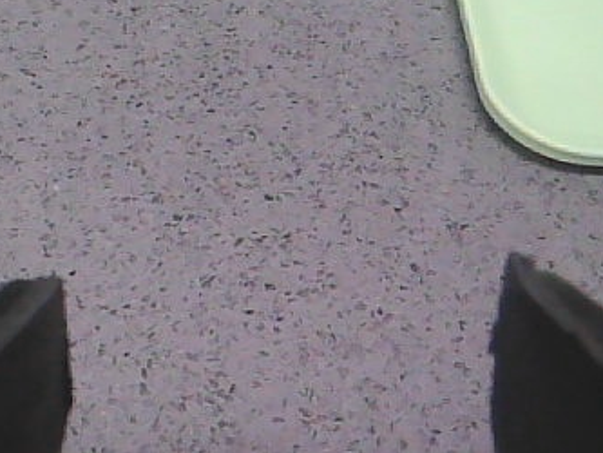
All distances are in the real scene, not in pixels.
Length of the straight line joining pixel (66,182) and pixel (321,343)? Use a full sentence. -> The segment joining pixel (66,182) and pixel (321,343) has a length of 9.9 cm.
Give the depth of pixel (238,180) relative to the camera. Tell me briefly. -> The range from the camera to pixel (238,180) is 30.2 cm.
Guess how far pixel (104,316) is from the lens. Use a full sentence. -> Relative to the camera, pixel (104,316) sits at a depth of 26.7 cm.
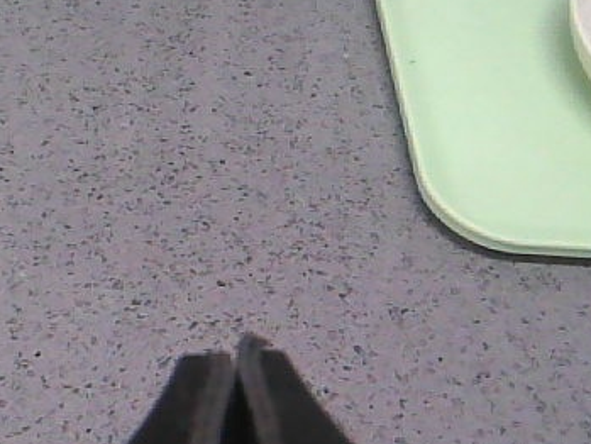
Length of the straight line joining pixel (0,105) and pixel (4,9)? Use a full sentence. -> The segment joining pixel (0,105) and pixel (4,9) has a length of 6.5 cm.
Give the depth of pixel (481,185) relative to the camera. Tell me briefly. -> The range from the camera to pixel (481,185) is 35.4 cm.
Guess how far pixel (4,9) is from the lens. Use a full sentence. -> Relative to the camera, pixel (4,9) sits at a depth of 37.4 cm.
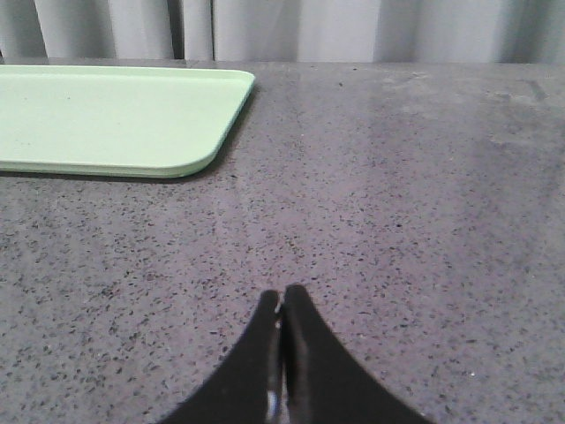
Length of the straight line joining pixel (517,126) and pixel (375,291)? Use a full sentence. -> The segment joining pixel (517,126) and pixel (375,291) has a length of 27.3 cm.
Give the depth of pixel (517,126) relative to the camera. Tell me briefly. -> The range from the camera to pixel (517,126) is 39.7 cm.
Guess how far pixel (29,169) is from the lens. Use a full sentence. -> Relative to the camera, pixel (29,169) sits at a depth of 31.5 cm.
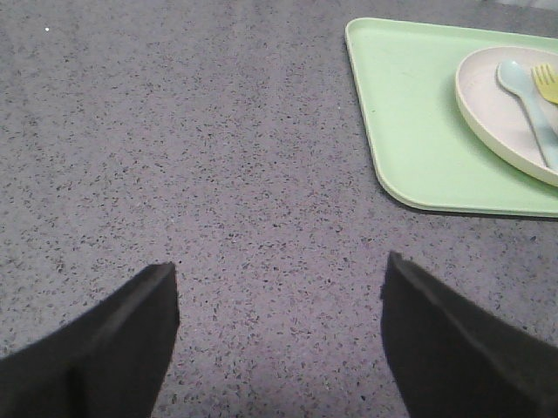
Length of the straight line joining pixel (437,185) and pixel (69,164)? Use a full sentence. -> The segment joining pixel (437,185) and pixel (69,164) has a length of 28.0 cm.
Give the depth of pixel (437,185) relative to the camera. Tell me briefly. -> The range from the camera to pixel (437,185) is 34.3 cm.
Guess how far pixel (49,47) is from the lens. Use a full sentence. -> Relative to the camera, pixel (49,47) sits at a depth of 39.5 cm.
